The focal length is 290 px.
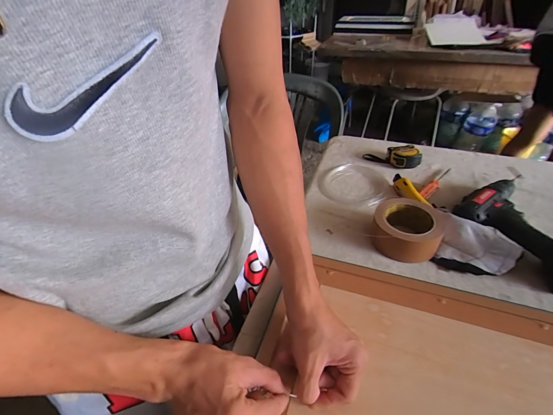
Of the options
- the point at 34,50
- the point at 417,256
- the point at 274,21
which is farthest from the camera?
the point at 417,256

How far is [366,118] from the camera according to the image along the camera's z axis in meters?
2.591

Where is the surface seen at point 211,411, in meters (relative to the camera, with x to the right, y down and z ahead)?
(-0.053, 0.165, 0.237)

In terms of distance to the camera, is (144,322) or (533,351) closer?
(144,322)

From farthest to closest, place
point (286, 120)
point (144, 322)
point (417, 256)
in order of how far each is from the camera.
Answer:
point (417, 256), point (286, 120), point (144, 322)

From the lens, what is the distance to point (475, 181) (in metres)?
0.662

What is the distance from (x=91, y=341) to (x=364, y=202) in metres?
0.518

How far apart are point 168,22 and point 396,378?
38.4cm

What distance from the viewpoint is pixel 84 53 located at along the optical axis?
13.8 cm

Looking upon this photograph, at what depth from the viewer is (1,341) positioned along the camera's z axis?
21.7cm

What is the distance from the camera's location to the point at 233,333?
40.3 cm

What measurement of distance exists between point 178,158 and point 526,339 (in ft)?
1.468

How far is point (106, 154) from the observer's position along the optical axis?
0.171 metres

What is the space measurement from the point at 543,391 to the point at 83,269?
0.476 metres

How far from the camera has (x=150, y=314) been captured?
0.305 metres

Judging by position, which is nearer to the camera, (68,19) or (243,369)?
(68,19)

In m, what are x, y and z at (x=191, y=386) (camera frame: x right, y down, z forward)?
(-0.073, 0.153, 0.251)

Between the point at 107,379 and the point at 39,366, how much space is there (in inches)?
1.95

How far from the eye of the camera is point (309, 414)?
0.299m

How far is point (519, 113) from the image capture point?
83.71 inches

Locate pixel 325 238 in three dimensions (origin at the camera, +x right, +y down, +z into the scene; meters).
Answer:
(0.087, 0.056, 0.526)

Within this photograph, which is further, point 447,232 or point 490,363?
point 447,232

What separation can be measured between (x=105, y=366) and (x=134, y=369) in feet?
0.073
